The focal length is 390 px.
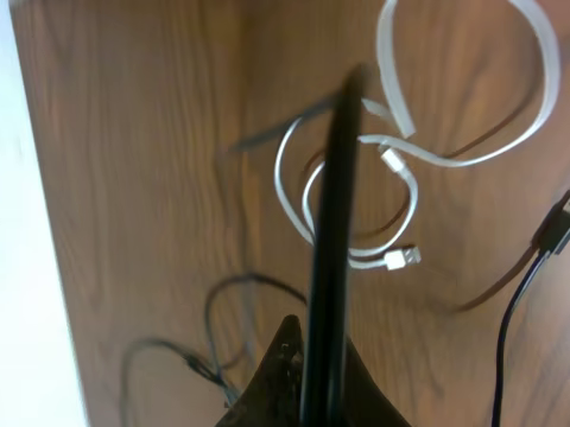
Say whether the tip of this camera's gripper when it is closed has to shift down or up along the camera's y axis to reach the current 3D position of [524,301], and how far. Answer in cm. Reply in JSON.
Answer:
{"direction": "down", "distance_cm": 3.1}

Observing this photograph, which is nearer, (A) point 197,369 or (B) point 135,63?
(B) point 135,63

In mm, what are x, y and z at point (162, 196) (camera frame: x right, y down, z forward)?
(-133, -19, 424)

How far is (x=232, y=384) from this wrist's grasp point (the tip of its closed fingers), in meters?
0.394

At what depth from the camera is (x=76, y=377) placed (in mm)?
614

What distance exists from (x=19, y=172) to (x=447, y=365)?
54.4 centimetres

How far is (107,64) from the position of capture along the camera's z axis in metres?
0.413

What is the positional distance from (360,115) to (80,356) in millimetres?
552

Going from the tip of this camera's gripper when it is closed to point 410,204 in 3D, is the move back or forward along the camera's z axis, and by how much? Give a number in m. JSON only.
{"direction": "forward", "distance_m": 0.203}

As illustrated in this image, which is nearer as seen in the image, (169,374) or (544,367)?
(544,367)

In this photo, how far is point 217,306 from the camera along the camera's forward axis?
1.396 feet

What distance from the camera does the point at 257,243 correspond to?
0.379 m

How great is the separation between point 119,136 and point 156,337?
0.249 meters

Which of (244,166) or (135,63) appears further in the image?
(135,63)

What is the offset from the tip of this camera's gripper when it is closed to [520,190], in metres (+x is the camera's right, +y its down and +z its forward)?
(0.160, -0.050, 0.164)

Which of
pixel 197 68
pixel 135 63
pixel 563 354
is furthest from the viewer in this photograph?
pixel 135 63

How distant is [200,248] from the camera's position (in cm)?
41.6

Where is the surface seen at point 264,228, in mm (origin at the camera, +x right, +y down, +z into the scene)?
(-19, 14, 370)

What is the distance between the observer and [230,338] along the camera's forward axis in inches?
16.90

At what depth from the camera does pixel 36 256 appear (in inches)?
21.19

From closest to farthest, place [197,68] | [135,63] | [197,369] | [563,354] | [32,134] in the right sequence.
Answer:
[563,354] < [197,68] < [135,63] < [197,369] < [32,134]

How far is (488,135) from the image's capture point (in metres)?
0.260

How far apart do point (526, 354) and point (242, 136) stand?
29.3 centimetres

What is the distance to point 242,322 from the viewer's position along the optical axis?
41.4 centimetres

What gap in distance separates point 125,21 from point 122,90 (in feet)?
0.220

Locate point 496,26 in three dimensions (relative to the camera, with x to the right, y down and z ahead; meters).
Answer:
(0.138, -0.121, 0.242)

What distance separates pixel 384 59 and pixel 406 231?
0.133 meters
